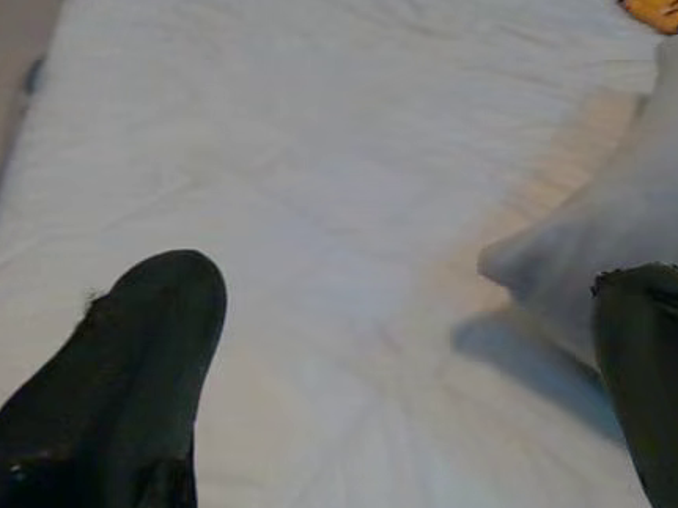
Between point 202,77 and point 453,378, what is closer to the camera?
point 453,378

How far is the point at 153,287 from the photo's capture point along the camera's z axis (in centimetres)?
8.7

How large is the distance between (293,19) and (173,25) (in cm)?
13.0

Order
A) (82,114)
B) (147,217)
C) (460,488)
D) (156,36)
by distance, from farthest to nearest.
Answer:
(156,36), (82,114), (147,217), (460,488)

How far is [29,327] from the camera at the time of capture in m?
0.353

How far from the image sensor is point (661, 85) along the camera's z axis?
1.471ft

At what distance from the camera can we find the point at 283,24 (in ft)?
2.296

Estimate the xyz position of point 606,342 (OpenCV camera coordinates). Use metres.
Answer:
(0.040, 0.013, 0.096)

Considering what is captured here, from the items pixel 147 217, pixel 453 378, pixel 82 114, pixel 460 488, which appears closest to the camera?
pixel 460 488

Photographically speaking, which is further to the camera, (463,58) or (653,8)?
(653,8)

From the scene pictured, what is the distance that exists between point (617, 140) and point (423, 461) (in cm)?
37.7

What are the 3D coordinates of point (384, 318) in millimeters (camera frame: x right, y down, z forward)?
(27, 38, 374)

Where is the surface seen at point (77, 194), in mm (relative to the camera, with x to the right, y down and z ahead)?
(-179, -41, 445)

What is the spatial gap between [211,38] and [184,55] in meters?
0.051

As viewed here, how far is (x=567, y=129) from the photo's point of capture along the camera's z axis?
1.849ft

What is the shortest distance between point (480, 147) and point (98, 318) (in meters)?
0.483

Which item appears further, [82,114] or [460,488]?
[82,114]

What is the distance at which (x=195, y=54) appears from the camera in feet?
2.057

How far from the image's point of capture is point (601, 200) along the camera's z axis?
0.312 meters

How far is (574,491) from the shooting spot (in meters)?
0.299

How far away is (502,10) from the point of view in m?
0.781

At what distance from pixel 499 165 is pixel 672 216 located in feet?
0.761

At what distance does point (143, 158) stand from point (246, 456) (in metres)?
0.266
